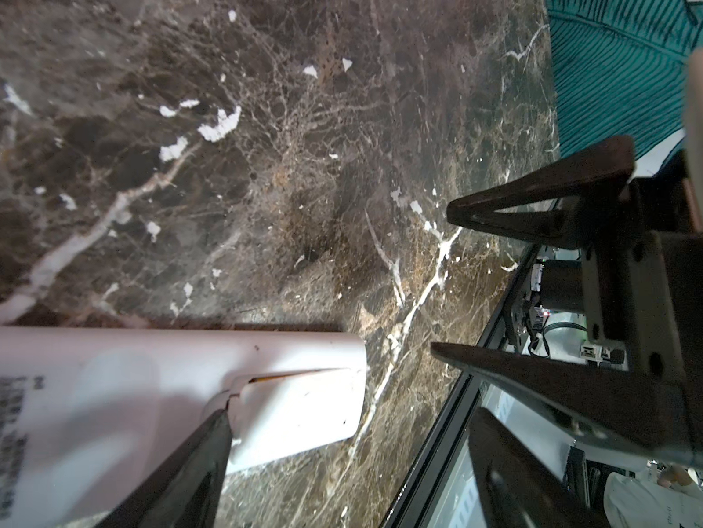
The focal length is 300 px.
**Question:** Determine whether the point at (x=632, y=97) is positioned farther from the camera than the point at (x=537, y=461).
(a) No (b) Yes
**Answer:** b

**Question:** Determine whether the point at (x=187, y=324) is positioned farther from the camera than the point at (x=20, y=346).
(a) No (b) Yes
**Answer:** b

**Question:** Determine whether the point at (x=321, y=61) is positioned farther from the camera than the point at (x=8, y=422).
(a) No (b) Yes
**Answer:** b

